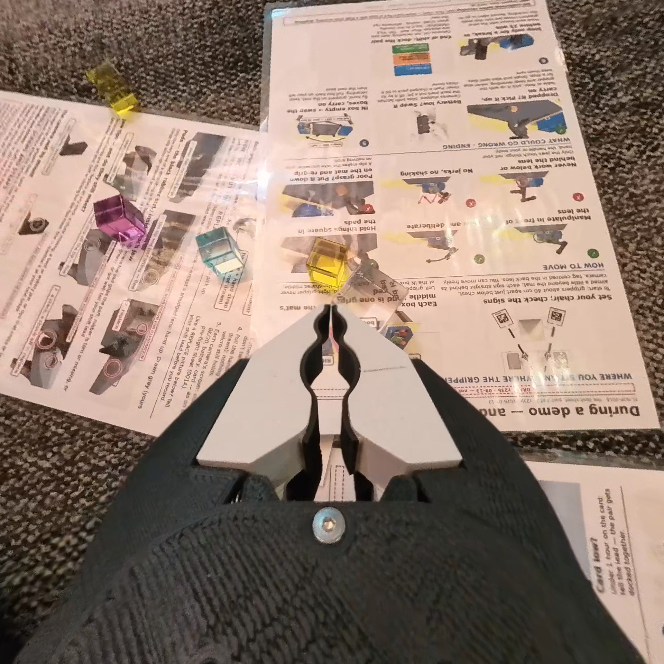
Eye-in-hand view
The cyan cube at pixel (x=219, y=251) and the spot at pixel (x=328, y=98): which is further from the camera? Return JSON.
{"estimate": "spot at pixel (x=328, y=98)"}
Of the spot at pixel (x=96, y=234) and the yellow cube at pixel (x=329, y=262), which lies nearer to the camera? Return JSON.
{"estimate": "yellow cube at pixel (x=329, y=262)"}
Which object, the spot at pixel (x=654, y=505) or the spot at pixel (x=306, y=636), has more distance to the camera? Return JSON.
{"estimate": "spot at pixel (x=654, y=505)"}
For the spot at pixel (x=552, y=76) and the magenta cube at pixel (x=120, y=217), how much farther from the camera is the first in centimeters? Return JSON.
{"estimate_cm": 4.1}
How far do you reckon the magenta cube at pixel (x=120, y=217) is from the yellow cube at pixel (x=329, y=262) in centimeters? Return JSON.
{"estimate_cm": 17.1}
What's the camera depth reading for the spot at pixel (x=260, y=80) in centimeters? Return JSON.
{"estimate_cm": 27.9}
Has the spot at pixel (x=295, y=110) got more than 12 cm of space between it and the camera? Return JSON.
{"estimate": true}
